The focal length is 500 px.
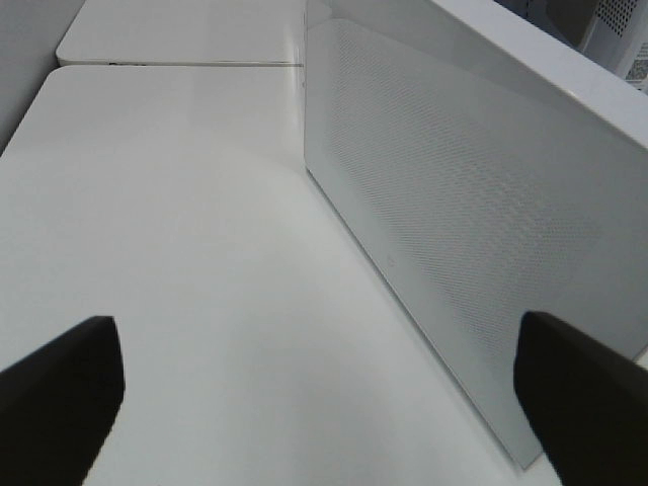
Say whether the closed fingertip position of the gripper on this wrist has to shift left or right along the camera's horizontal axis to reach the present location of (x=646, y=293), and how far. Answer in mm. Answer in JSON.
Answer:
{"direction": "right", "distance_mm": 128}

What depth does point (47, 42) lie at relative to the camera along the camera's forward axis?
0.67 m

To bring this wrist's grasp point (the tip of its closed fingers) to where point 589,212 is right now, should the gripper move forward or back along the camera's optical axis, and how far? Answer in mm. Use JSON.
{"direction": "forward", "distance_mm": 91}

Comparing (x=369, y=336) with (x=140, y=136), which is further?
(x=140, y=136)

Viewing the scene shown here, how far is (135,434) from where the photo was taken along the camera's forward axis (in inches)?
13.39

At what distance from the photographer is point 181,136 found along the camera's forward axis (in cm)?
56.4

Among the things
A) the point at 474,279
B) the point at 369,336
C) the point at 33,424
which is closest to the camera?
the point at 33,424

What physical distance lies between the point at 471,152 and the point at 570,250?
0.240 feet

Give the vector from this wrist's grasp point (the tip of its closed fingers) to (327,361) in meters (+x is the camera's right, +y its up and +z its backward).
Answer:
(0.004, -0.074, -0.256)

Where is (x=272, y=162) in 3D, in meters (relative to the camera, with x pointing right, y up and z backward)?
(-0.053, 0.062, -0.533)

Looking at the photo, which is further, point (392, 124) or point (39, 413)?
point (392, 124)

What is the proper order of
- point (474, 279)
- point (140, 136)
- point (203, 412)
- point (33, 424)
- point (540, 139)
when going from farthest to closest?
point (140, 136) → point (203, 412) → point (474, 279) → point (540, 139) → point (33, 424)

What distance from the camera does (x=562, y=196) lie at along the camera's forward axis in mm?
223

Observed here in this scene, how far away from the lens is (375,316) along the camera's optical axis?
0.40 meters

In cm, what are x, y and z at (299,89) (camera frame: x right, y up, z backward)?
(-2.9, 16.5, -63.0)

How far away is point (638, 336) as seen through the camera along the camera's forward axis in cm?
20.8

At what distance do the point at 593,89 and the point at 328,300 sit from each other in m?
0.26

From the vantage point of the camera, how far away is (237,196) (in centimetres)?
49.8

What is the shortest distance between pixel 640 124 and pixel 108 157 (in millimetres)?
493

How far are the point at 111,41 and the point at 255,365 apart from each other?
55.0 centimetres

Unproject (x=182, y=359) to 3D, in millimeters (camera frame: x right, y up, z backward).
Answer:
(-105, -105, -378)

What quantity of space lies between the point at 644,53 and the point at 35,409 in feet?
1.71

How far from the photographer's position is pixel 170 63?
2.197ft

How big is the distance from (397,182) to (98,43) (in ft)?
1.81

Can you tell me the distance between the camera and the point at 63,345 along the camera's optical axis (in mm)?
99

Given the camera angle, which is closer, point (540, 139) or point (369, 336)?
point (540, 139)

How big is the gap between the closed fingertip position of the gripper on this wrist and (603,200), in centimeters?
14.7
